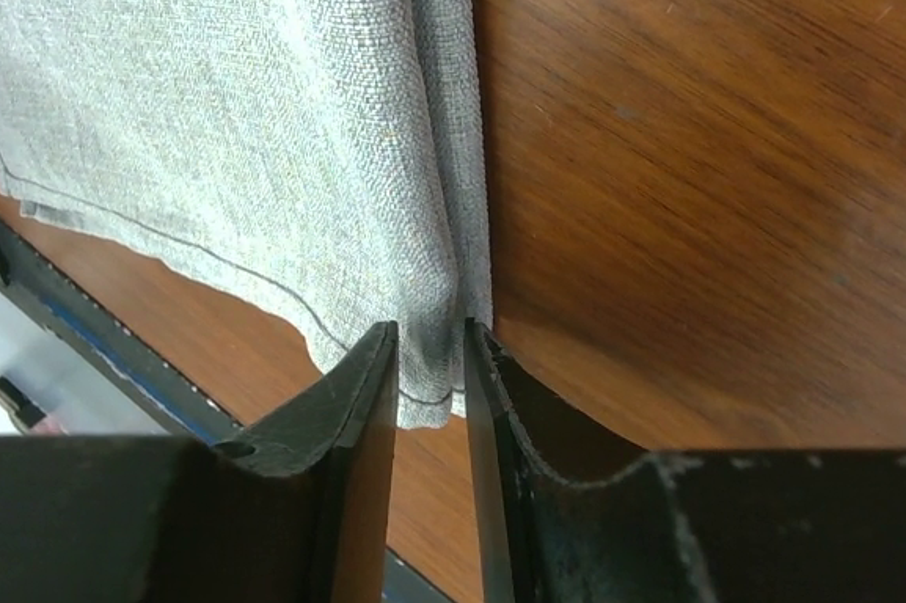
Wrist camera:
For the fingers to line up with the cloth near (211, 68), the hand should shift 0.056 meters to the left.
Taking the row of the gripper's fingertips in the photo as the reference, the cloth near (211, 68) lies above it.
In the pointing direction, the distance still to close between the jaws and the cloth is 0.056 meters.
